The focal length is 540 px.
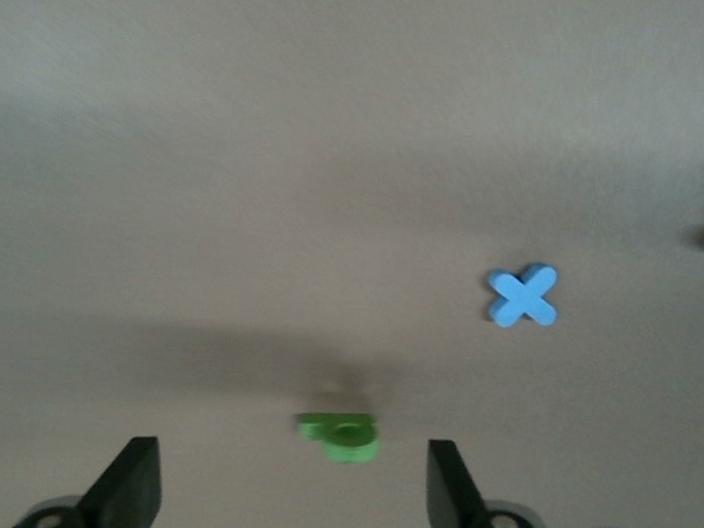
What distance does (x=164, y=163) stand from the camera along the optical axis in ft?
0.680

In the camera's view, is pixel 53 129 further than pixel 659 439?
No

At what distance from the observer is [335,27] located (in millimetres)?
199

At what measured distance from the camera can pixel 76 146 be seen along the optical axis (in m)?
0.204

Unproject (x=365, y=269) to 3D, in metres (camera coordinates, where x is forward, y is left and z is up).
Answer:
(0.221, -0.005, -0.002)

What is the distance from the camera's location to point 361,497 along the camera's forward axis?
246mm

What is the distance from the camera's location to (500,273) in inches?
8.65

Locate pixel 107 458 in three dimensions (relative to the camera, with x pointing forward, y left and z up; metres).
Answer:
(0.235, 0.110, -0.087)

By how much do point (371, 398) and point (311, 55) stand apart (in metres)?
0.141

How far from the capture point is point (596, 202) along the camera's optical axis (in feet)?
0.717

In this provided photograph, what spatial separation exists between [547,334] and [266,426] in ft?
0.416

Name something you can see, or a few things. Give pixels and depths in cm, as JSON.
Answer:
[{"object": "green letter", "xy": [340, 434], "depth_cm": 22.3}]

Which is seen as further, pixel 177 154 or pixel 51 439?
pixel 51 439

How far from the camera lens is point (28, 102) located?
0.200 m

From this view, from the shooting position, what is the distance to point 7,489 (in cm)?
23.7

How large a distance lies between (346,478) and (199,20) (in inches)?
7.82
